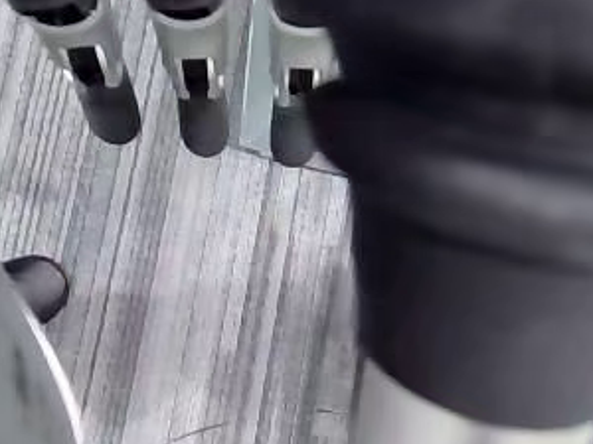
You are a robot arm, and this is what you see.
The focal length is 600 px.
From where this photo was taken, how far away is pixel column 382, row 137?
Roughly 5.9 cm
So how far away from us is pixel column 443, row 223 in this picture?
Roughly 5.9 cm
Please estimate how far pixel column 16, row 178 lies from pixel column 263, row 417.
Roughly 34.2 cm
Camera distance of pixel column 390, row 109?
Roughly 5.8 cm
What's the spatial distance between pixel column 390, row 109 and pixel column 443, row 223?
Roughly 1.2 cm
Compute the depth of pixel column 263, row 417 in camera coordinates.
Roughly 61.9 cm
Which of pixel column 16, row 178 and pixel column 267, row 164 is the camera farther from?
Pixel column 267, row 164
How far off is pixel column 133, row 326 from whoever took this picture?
Roughly 58.1 cm
